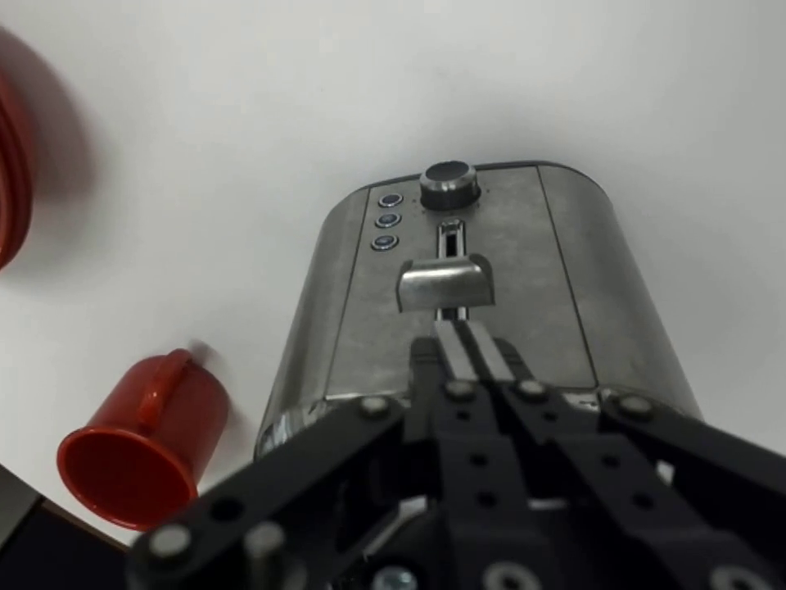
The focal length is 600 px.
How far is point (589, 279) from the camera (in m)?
0.203
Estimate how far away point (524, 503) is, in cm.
8.8
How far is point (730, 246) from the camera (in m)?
0.303
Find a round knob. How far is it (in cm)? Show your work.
Position in the image: (449, 185)
Endpoints: (421, 189), (476, 181)
Size in pixels = sqrt((476 - 421)^2 + (189 - 181)^2) = 56 px
Actual size ≈ 2.4 cm
Depth = focal length * actual size / size in pixels = 600 * 2.4 / 56 = 25.7 cm
